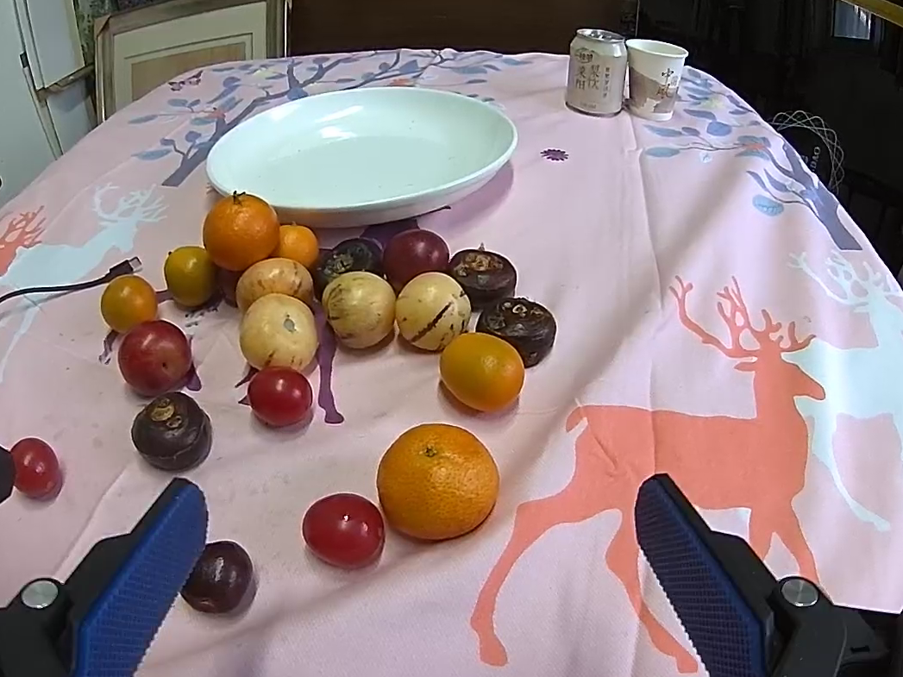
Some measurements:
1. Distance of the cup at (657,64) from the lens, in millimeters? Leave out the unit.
481
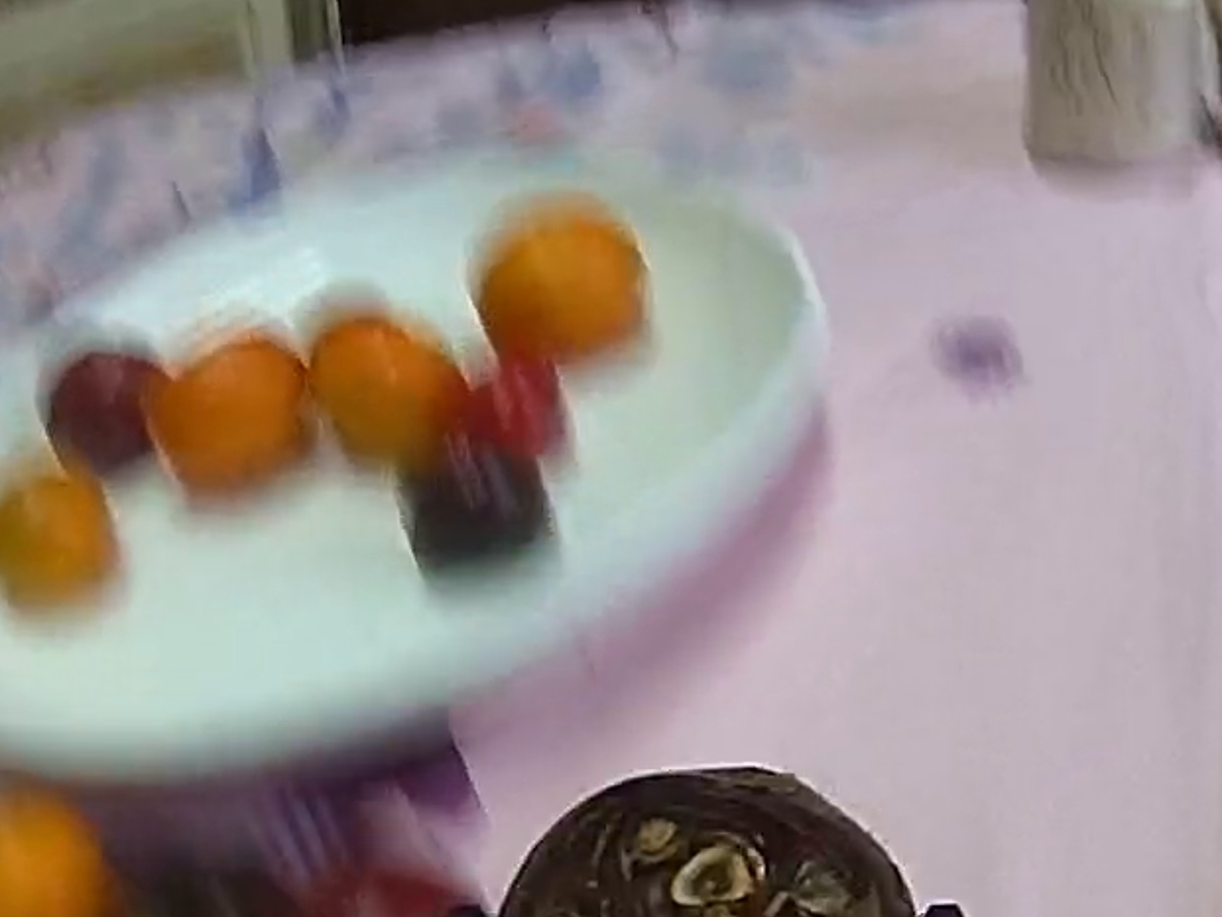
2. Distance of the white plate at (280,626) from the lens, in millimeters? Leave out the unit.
268
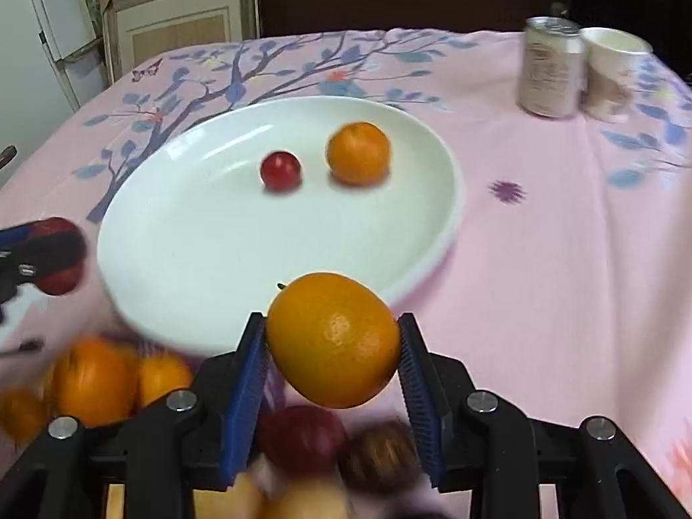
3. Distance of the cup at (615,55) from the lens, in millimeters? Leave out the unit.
288
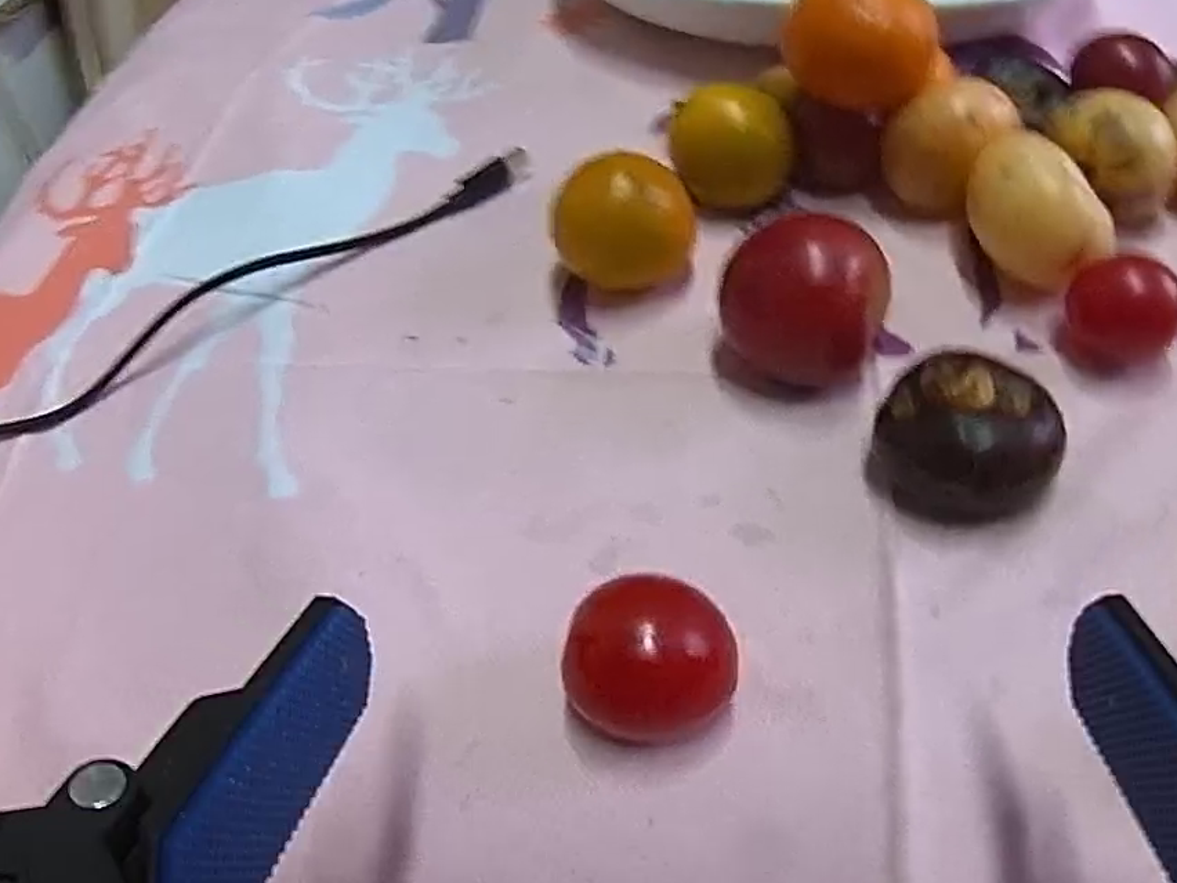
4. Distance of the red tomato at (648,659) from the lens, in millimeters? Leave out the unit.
136
